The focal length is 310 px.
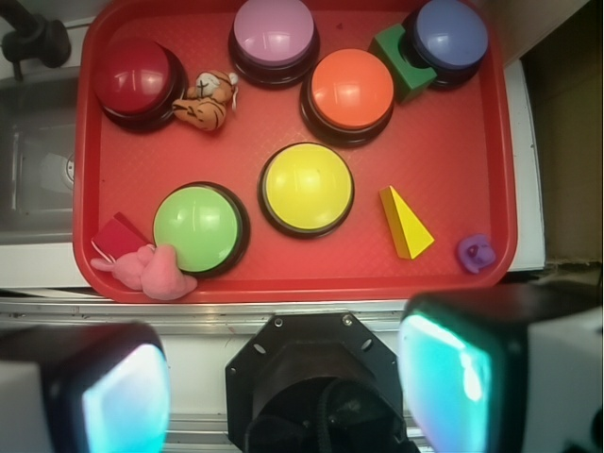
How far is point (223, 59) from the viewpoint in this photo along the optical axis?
29.0 centimetres

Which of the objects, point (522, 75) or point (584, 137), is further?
point (522, 75)

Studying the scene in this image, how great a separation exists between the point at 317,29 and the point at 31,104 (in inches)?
11.52

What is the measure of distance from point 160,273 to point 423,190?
24.3cm

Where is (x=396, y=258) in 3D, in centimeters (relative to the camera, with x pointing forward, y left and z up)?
(28.8, -10.2, -2.5)

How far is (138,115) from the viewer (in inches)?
10.44

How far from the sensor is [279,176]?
25.6 cm

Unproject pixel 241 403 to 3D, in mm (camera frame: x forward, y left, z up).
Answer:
(269, 40, -152)

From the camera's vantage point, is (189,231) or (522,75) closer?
(189,231)

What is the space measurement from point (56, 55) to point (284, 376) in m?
0.363

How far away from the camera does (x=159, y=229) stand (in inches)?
9.94

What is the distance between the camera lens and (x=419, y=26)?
250mm

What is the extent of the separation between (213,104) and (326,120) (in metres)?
0.094

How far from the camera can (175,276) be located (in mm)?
245

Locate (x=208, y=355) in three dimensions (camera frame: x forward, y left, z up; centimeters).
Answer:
(28.0, 7.2, -11.3)

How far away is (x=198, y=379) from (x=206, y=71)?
0.942 ft

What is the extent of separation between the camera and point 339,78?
0.836 feet

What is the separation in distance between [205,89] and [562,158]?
34.3cm

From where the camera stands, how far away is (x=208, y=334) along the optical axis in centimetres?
28.0

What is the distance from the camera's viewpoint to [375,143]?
0.292 metres
